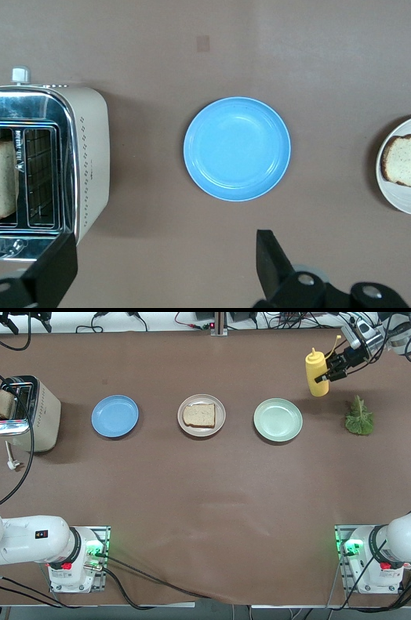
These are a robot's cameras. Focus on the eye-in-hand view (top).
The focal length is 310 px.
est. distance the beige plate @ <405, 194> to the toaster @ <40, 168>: 65.4cm
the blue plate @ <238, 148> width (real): 20.2cm
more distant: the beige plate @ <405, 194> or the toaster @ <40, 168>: The beige plate
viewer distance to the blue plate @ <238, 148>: 58.0cm
